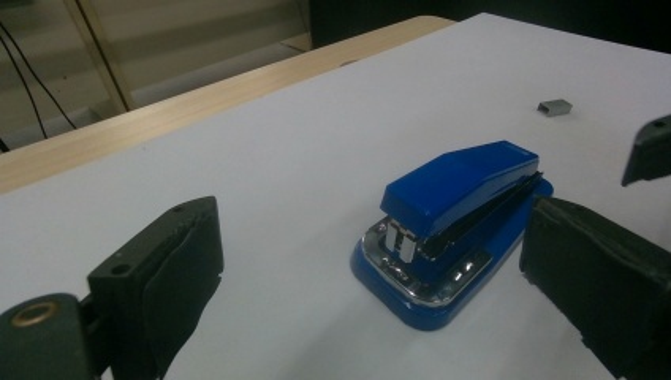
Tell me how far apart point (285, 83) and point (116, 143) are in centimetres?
18.2

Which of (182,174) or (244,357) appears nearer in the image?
(244,357)

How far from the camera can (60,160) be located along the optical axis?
278 millimetres

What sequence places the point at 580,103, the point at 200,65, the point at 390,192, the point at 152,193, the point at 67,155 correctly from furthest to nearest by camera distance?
the point at 200,65, the point at 580,103, the point at 67,155, the point at 152,193, the point at 390,192

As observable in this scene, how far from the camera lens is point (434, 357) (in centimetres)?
14.5

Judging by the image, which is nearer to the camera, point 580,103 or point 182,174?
point 182,174

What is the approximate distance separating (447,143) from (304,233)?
13.7 centimetres

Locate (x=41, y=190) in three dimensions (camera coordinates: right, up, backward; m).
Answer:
(-0.191, -0.001, -0.222)

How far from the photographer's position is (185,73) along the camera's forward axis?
1.371 meters

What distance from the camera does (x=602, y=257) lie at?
0.067 m

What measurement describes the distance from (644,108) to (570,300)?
33.3cm

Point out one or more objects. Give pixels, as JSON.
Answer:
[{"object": "blue stapler", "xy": [451, 227]}]

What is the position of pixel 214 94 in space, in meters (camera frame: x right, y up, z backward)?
(-0.129, 0.103, -0.368)

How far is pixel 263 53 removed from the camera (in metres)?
1.546

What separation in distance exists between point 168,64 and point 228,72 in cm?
24.6

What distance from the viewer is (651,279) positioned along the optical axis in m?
0.059

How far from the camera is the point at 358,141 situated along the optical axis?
0.264m

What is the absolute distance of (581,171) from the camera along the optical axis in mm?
237
